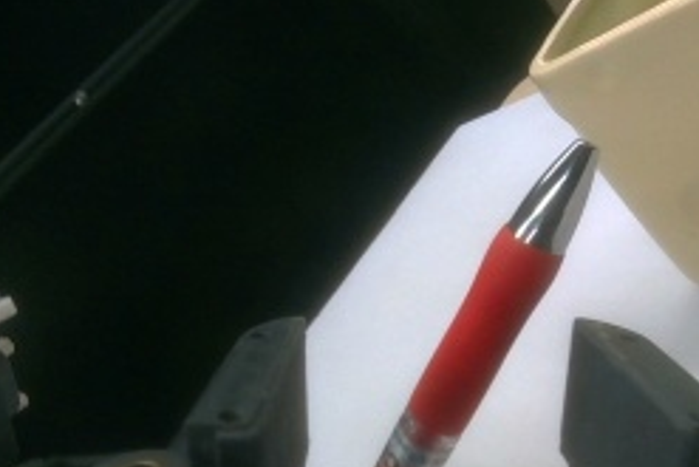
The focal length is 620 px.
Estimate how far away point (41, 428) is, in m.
1.145
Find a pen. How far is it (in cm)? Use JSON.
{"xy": [522, 261], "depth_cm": 11.2}
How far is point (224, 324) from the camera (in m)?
1.280
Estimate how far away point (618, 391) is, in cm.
8.4
